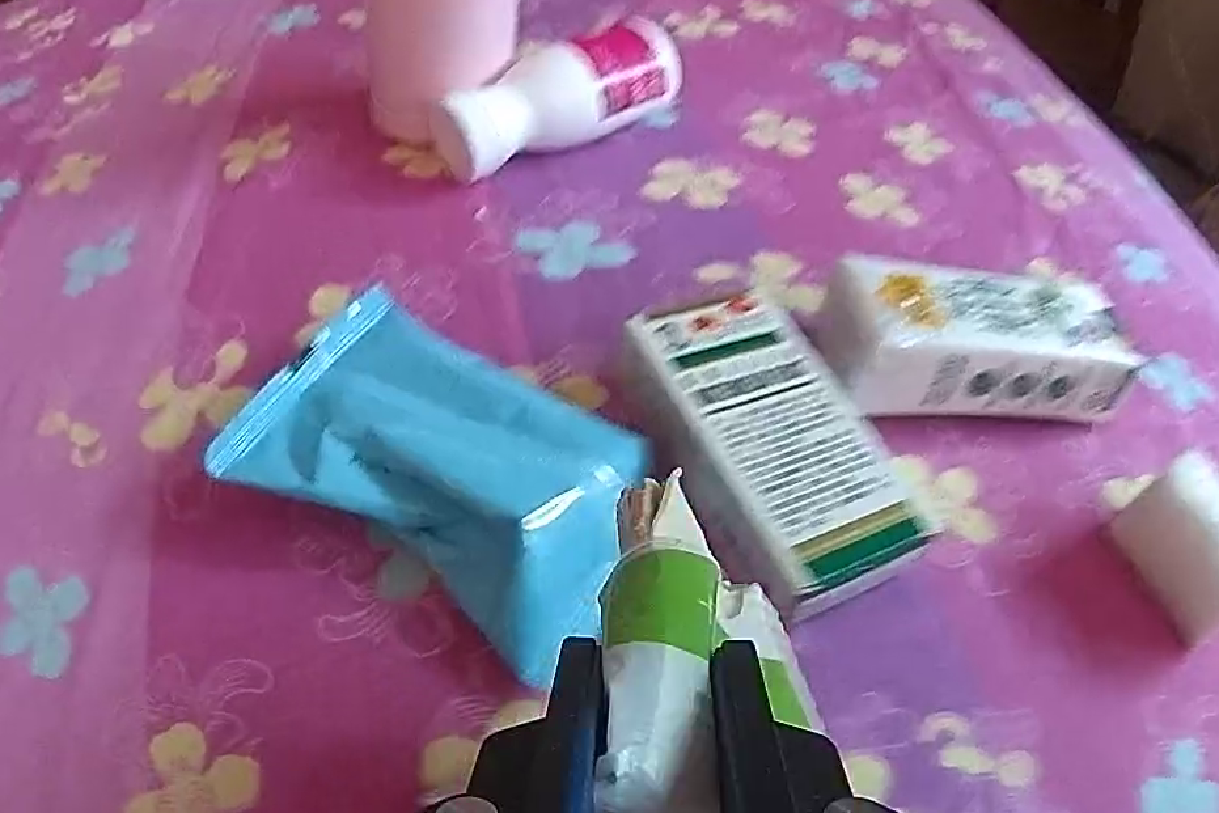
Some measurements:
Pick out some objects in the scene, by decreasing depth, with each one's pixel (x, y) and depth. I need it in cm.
1. white plastic bottle: [566, 94], 31.0 cm
2. white carton box: [902, 338], 24.3 cm
3. white carton box: [774, 456], 22.2 cm
4. blue tissue pack: [509, 491], 20.3 cm

